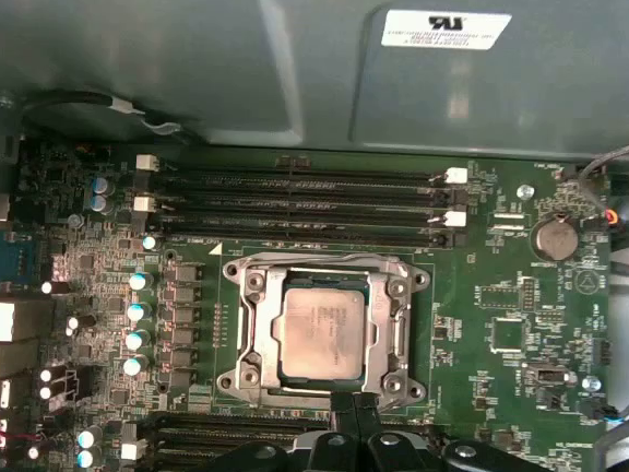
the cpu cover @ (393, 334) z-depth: 208 millimetres
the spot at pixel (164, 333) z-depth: 217 millimetres
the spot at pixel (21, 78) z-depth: 158 millimetres
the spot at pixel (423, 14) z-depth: 106 millimetres
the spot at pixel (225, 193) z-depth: 221 millimetres
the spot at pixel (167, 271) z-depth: 219 millimetres
